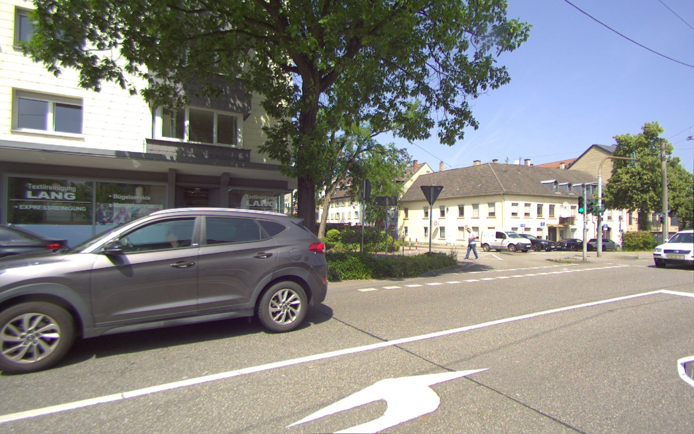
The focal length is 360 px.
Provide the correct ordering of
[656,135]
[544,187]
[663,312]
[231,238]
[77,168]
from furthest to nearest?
[544,187], [656,135], [77,168], [663,312], [231,238]

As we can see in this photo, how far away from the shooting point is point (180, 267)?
4.23 metres

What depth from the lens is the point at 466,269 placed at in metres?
12.0

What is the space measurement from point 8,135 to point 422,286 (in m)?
14.8

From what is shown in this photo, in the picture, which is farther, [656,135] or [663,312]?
[656,135]

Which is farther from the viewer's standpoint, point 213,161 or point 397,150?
point 397,150

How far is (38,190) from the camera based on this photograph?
41.6ft

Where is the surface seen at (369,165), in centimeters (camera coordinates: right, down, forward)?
(167, -431, 2925)

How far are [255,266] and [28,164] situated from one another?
13.2 metres

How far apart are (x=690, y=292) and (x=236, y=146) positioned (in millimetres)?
14756

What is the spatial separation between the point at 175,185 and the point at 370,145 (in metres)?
18.2

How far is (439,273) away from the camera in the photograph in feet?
36.2

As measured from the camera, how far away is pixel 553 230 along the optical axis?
149 feet

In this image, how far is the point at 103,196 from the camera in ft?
45.0

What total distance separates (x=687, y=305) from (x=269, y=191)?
16.2 metres

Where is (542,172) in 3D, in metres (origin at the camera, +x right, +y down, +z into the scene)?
(27.29, -6.46, 50.50)

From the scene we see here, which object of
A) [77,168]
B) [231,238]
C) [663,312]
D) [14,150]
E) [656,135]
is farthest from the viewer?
[656,135]

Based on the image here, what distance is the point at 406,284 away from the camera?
8.72 meters

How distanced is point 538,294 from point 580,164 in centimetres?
5970

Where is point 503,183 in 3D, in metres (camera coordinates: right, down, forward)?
(18.71, -4.20, 43.36)

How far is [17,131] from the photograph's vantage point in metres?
12.4

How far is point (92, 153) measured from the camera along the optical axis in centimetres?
1196

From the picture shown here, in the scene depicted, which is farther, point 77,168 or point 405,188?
point 405,188
